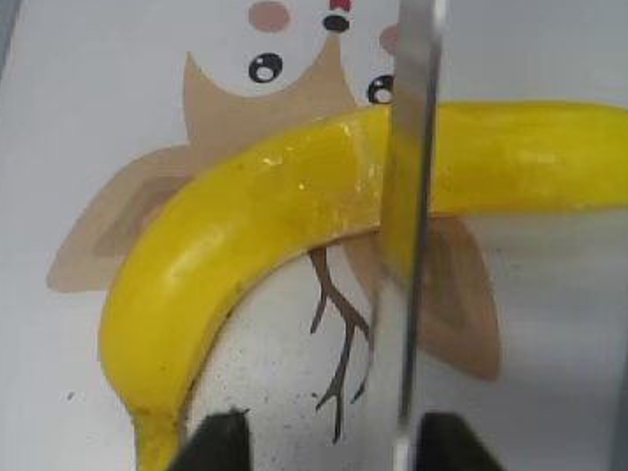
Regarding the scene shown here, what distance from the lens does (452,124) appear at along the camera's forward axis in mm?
237

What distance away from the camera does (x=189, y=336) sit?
0.238m

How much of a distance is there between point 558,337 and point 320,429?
76mm

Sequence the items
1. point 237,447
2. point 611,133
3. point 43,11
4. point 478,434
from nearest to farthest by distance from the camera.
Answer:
point 237,447, point 611,133, point 478,434, point 43,11

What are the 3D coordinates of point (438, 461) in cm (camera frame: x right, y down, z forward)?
(1.5, 2.7, 10.3)

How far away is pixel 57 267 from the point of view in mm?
267

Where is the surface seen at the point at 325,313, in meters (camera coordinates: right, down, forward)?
(0.003, 0.024, 0.262)

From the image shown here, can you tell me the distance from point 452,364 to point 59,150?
0.139 meters

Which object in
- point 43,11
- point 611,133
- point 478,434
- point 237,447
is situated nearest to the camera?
point 237,447

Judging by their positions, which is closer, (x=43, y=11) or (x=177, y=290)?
(x=177, y=290)

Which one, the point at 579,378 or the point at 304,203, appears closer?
the point at 304,203

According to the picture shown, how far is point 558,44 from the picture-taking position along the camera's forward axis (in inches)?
10.82

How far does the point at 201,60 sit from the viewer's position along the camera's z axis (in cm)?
27.6

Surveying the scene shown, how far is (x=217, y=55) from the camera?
27.6 cm

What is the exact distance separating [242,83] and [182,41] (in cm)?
2.4

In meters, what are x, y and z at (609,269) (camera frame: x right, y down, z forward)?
(0.089, 0.010, 0.262)

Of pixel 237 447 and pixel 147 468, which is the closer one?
pixel 237 447

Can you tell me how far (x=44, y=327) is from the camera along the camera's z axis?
0.264 meters

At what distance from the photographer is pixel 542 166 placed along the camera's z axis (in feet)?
0.769

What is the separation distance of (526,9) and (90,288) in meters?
0.162

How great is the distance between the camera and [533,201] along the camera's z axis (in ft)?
0.785

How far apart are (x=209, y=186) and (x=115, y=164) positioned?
4.8 centimetres

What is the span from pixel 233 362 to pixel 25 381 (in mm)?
63
